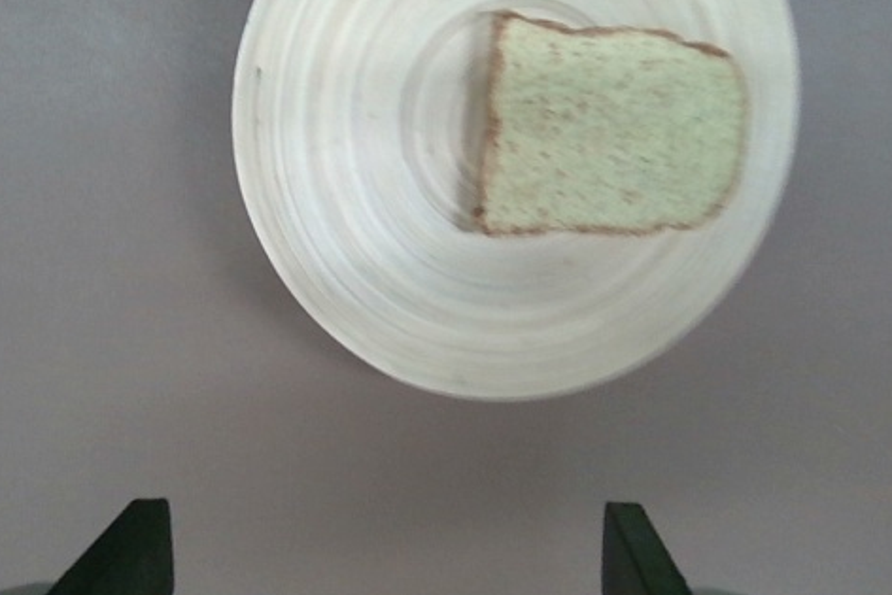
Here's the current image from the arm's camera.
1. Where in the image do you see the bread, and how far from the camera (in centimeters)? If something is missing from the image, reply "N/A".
column 613, row 129, 39.5 cm
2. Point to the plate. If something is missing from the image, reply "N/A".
column 369, row 186
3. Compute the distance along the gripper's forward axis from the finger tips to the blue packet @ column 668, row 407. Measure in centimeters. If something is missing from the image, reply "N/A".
N/A
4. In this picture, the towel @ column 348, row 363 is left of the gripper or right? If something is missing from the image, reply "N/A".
N/A
